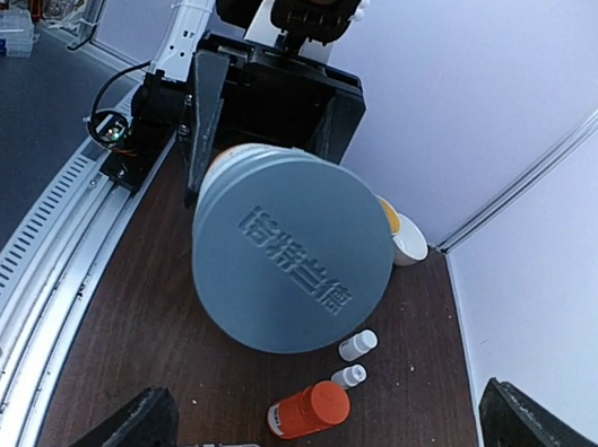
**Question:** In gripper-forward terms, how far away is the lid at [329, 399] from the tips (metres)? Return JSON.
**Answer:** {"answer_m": 0.204}

